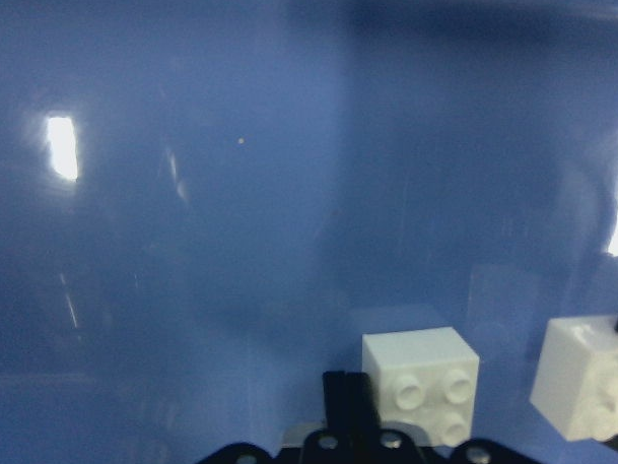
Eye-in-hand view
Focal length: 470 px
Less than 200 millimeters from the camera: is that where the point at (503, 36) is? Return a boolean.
True

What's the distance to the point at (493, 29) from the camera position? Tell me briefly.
Maybe 136 millimeters.

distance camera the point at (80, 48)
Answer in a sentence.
The point at (80, 48) sits about 119 millimeters away.

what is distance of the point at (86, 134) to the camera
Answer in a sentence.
It's about 126 millimeters away.

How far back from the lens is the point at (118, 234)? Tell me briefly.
Approximately 135 millimeters.

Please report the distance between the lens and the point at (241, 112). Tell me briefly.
131 millimeters.

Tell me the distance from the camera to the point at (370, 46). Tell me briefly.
132 millimeters, roughly.

